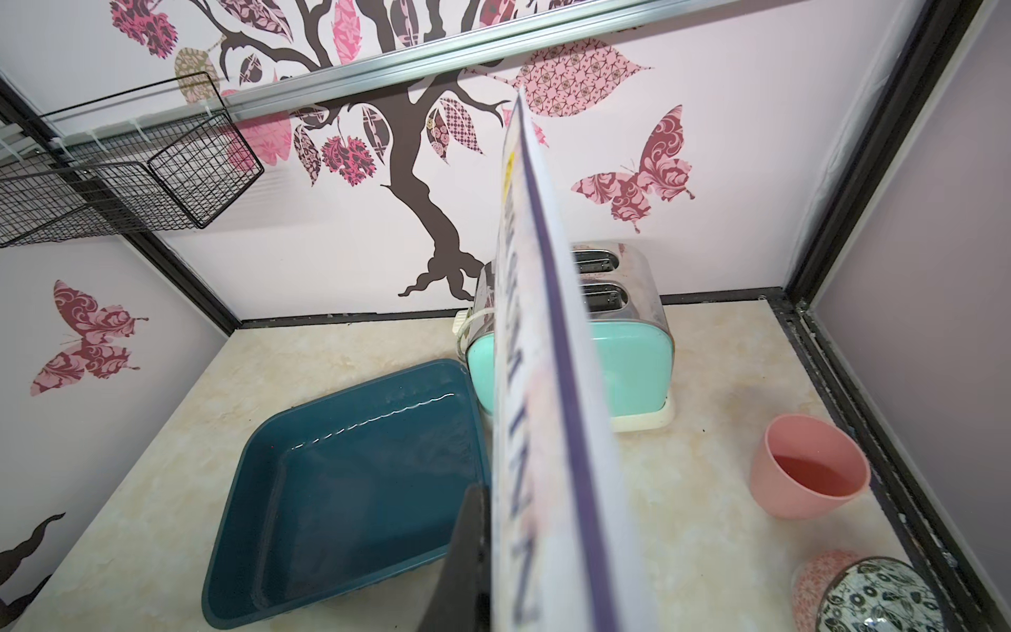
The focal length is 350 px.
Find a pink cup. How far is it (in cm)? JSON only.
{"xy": [809, 466], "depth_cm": 38.5}
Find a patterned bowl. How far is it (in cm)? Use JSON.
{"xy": [858, 593], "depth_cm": 33.0}
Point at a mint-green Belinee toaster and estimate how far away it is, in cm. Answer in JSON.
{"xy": [630, 330], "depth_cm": 38.5}
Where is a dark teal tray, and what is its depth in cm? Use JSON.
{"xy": [356, 472], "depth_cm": 54.4}
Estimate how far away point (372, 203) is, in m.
0.63
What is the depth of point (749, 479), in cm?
42.8
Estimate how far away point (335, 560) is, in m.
0.47
